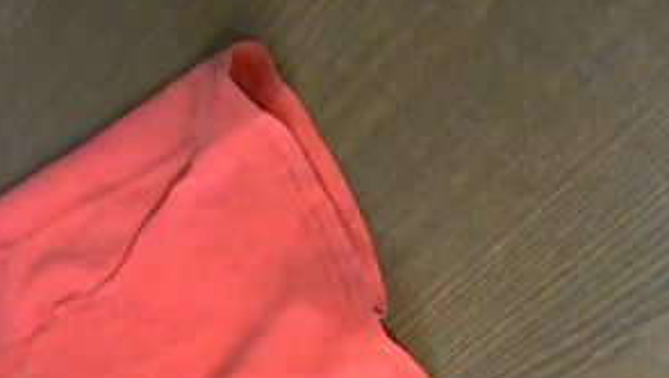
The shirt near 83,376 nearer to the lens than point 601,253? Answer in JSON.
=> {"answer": false}
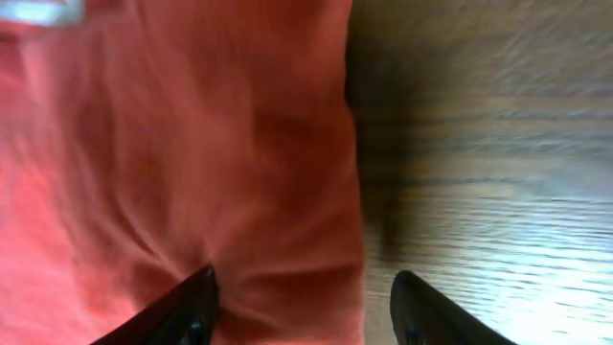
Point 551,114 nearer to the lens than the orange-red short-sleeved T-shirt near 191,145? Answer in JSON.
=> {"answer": true}
